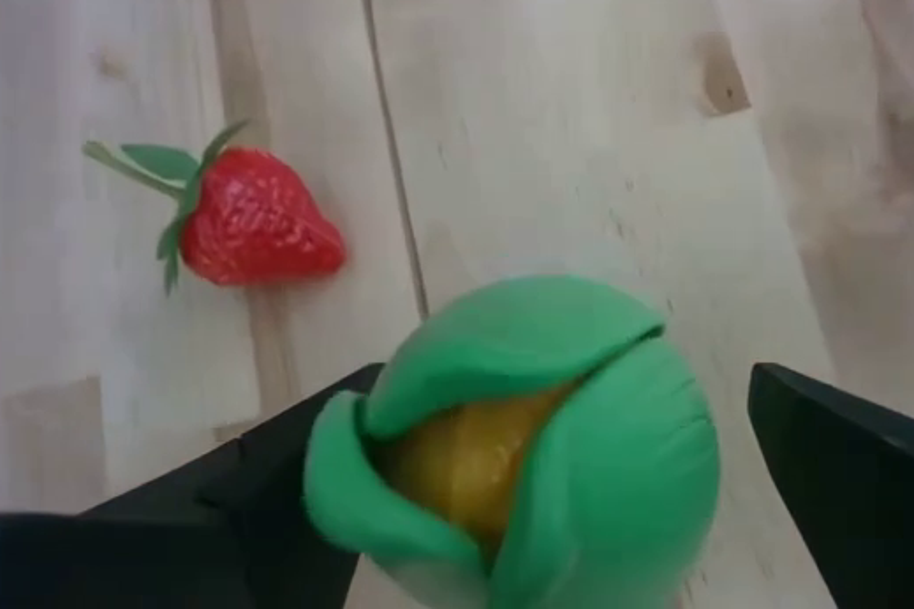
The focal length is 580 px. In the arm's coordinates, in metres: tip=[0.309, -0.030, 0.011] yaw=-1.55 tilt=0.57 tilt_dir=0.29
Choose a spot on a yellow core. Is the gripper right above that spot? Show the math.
Yellow core: pixel (520, 433)
Spot straight below the gripper: (588, 388)
Offset right in the picture ≈ -0.004 m
Offset up in the picture ≈ -0.006 m
Picture right, in the arm's axes = (cos(yaw), sin(yaw)) = (cos(-1.55), sin(-1.55)) = (0.021, -1.000)
Picture up, in the arm's axes = (-sin(yaw), cos(yaw)) = (1.000, 0.021)
Move = offset right × picture right + offset up × picture up = -0.004 × (0.021, -1.000) + (-0.006) × (1.000, 0.021) = (-0.006, 0.004) m
New position = tip + move = (0.309, -0.030) + (-0.006, 0.004) = (0.303, -0.026) m
Distance to move = √((-0.006)² + 0.004²) = 0.007 m
Lined up (within 0.02 m)? 0.007 < 0.02, so yes
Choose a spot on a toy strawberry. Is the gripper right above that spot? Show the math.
Toy strawberry: pixel (256, 222)
Spot straight below the gripper: (588, 388)
Offset right in the picture ≈ -0.068 m
Offset up in the picture ≈ 0.033 m
Picture right, in the arm's axes = (cos(yaw), sin(yaw)) = (cos(-1.55), sin(-1.55)) = (0.021, -1.000)
Picture up, in the arm's axes = (-sin(yaw), cos(yaw)) = (1.000, 0.021)
Move = offset right × picture right + offset up × picture up = -0.068 × (0.021, -1.000) + 0.033 × (1.000, 0.021) = (0.032, 0.069) m
New position = tip + move = (0.309, -0.030) + (0.032, 0.069) = (0.341, 0.039) m
Distance to move = √(0.032² + 0.069²) = 0.076 m
Lined up (within 0.02 m)? 0.076 ≥ 0.02, so no
